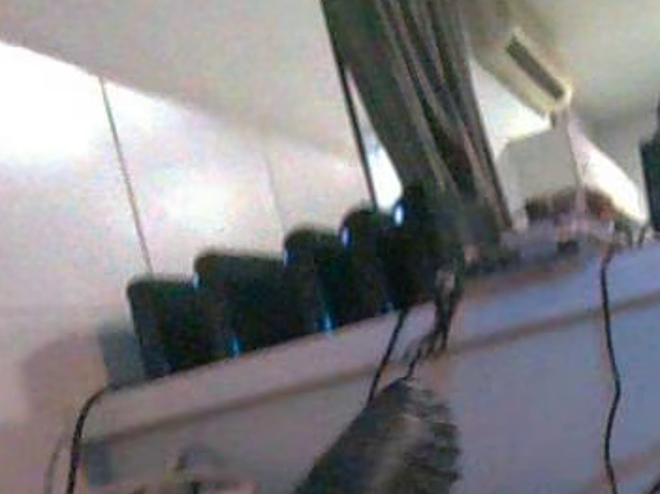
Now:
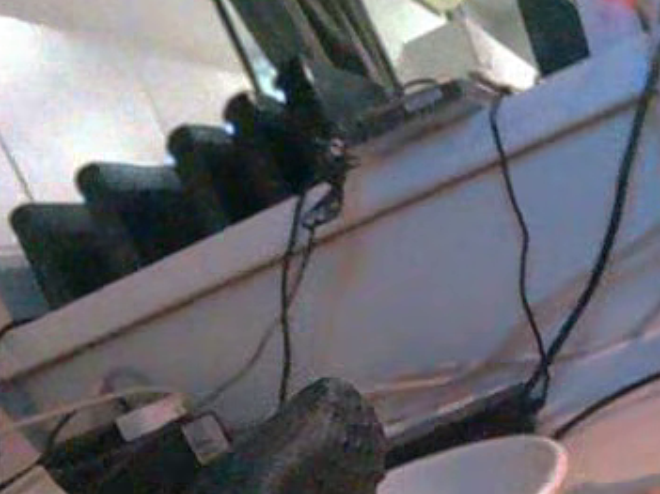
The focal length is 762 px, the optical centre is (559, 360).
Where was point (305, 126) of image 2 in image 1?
[417, 247]
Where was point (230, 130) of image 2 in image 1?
[345, 238]
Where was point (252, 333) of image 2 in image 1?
[332, 434]
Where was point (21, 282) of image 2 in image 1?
[124, 347]
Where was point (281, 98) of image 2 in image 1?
[398, 217]
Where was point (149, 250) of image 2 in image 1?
[248, 339]
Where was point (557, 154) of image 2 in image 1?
out of view
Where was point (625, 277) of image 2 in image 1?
out of view
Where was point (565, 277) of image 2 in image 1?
[651, 436]
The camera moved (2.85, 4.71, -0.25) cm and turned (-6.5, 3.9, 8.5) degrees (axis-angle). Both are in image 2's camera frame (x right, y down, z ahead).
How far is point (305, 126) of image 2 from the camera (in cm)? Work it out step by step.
Same point in image 1: (417, 247)
Lens distortion: small
Corrected for the turn = (417, 247) rotated by (6.5, -3.9, -8.5) degrees = (336, 182)
Parallax in y = 182 - 126 = 56 px
Pixels from centre = 182 - 360 = -178 px
Depth = (focal length · move down - pixels from centre · move ahead) / parallax = (762 · 4.71 - (-178) · (-0.25)) / 56 = (3589.02 - 44.5) / 56 = 3544.52 / 56 = 63.3 cm
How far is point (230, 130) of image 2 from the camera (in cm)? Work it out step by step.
Same point in image 1: (345, 238)
Lens distortion: small
Corrected for the turn = (345, 238) rotated by (6.5, -3.9, -8.5) degrees = (259, 183)
Parallax in y = 183 - 130 = 53 px
Pixels from centre = 183 - 360 = -177 px
Depth = (focal length · move down - pixels from centre · move ahead) / parallax = (762 · 4.71 - (-177) · (-0.25)) / 53 = (3589.02 - 44.25) / 53 = 3544.77 / 53 = 66.9 cm
